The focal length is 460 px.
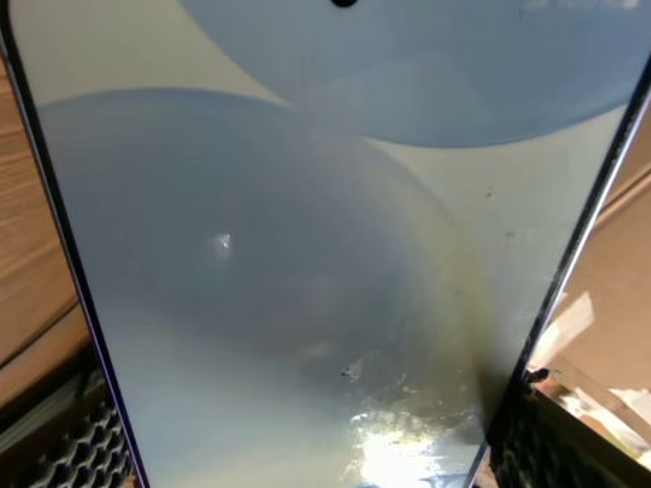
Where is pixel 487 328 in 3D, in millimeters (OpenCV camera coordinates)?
(26, 14, 78)

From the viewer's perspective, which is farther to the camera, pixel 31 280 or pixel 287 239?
pixel 31 280

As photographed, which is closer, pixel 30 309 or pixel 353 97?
pixel 353 97

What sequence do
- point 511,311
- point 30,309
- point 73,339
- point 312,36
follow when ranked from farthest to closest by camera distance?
1. point 73,339
2. point 30,309
3. point 511,311
4. point 312,36

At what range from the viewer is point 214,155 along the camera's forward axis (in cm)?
6.1

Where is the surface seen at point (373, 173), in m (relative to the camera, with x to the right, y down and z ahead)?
(0.006, -0.010, 0.064)

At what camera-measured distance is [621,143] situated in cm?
6.4

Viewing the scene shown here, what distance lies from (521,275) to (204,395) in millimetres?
57

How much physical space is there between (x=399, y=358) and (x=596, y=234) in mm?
885

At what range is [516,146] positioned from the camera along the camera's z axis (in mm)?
63

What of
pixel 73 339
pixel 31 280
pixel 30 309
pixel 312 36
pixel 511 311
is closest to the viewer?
pixel 312 36

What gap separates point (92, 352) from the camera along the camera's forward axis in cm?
44.7

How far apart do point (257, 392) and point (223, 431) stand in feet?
0.042

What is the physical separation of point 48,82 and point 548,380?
1119mm

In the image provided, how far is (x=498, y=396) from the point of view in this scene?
0.281 ft

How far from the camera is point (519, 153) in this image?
6.4cm

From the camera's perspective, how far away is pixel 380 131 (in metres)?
0.061

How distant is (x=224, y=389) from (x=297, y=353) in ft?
0.051

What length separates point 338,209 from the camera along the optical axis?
66 mm

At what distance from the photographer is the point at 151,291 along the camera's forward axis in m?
0.071

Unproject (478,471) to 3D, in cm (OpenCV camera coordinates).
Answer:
(3.1, 4.7, 9.7)

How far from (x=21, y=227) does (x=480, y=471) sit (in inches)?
10.02
